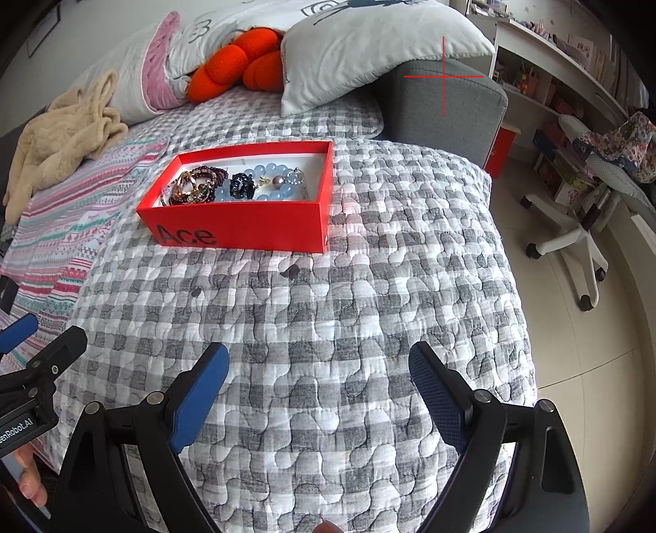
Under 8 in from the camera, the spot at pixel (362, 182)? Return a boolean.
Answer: False
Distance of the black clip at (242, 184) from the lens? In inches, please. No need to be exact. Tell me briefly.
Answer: 8 in from the camera.
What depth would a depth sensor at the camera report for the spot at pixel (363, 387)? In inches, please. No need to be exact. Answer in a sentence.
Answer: The depth is 6 in.
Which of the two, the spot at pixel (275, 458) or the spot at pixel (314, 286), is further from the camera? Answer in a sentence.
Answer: The more distant is the spot at pixel (314, 286).
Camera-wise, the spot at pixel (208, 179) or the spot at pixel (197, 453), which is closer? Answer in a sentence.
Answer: The spot at pixel (197, 453) is closer.
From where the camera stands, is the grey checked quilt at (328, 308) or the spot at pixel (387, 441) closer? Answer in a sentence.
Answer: The closer one is the spot at pixel (387, 441).
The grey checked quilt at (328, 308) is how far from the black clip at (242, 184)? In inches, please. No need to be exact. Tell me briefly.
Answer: Roughly 5 in in a straight line.
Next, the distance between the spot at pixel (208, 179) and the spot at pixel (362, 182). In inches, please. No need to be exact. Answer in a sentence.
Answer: That's roughly 7 in.
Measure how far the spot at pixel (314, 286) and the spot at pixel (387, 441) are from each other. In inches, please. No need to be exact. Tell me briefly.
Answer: Somewhere around 5 in.
